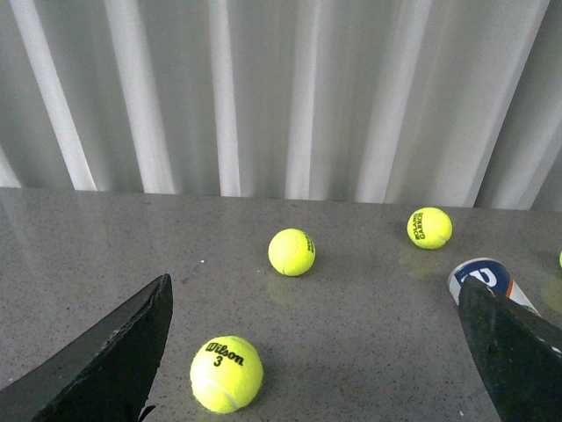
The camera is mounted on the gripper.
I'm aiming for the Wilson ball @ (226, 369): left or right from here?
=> Going by the photo, left.
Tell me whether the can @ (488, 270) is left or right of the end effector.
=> From what I can see, right.
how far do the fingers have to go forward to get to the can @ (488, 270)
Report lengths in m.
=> Around 0.22 metres forward.
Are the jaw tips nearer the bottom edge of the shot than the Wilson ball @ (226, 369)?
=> No.
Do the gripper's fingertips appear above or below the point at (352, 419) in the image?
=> In the image, the gripper's fingertips are above the point at (352, 419).
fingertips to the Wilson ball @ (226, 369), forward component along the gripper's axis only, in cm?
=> About 12 centimetres.
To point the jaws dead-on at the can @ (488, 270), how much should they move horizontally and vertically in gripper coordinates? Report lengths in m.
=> You'd move 0.22 metres right and 0.17 metres down.
